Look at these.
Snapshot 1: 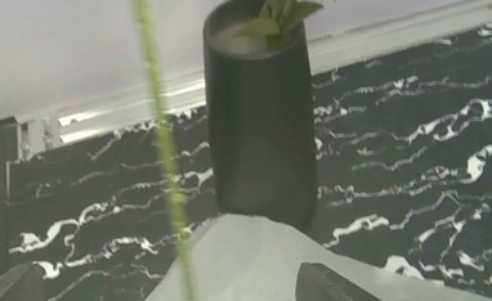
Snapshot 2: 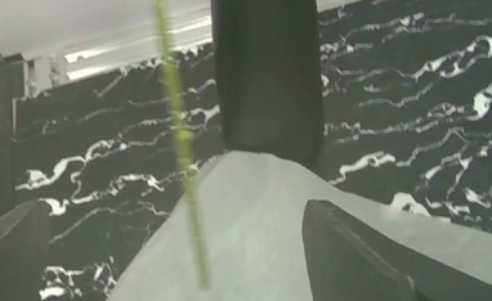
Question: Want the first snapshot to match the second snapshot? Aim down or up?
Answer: down

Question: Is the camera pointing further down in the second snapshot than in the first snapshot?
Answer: yes

